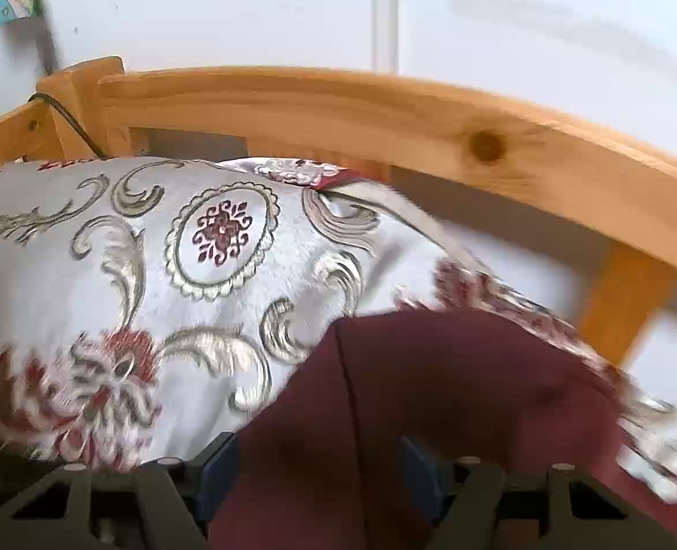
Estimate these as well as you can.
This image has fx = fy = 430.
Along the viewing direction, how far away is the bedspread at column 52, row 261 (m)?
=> 0.24 meters
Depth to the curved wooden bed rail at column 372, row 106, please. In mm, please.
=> 253 millimeters
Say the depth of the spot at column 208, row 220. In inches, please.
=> 10 inches
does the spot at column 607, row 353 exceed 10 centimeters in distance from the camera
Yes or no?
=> yes
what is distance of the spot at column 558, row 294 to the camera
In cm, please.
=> 27 centimeters
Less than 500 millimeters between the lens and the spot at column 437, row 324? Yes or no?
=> yes
